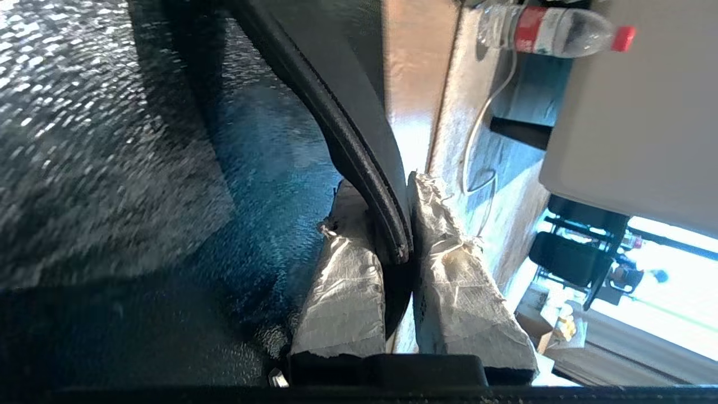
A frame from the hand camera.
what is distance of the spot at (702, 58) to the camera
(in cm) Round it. 50 cm
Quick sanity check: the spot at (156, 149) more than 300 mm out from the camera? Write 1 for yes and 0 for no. 0
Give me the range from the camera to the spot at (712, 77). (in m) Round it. 0.50 m
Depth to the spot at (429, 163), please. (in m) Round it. 0.59 m
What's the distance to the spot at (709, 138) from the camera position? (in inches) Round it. 20 in
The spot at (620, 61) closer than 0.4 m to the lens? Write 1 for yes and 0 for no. 0
